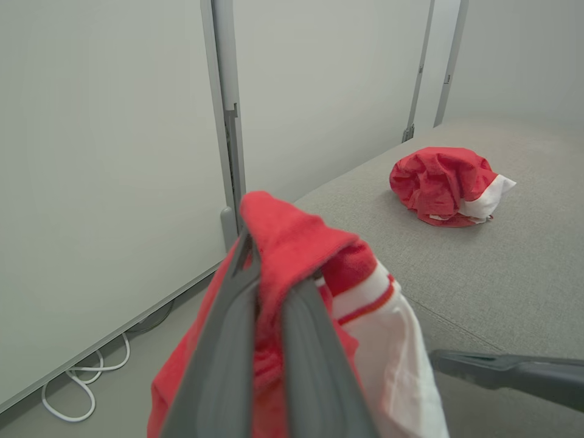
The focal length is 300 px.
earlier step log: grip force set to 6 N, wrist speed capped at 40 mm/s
Quick one: depth of the spot at (224, 100) (cm)?
=> 66.6
Give me the range from the camera to the spot at (583, 81). In cm, please.
=> 94.6
Distance of the clothing at (298, 243) from the lens (cm)?
=> 8.4
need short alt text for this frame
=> Gripper holding up red and white fabric
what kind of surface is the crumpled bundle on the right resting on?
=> a plain grey surface
What's the distance from my viewpoint to the spot at (421, 239) (cm)?
=> 46.0
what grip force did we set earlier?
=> 6 N
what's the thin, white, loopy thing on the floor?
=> a cable or cord
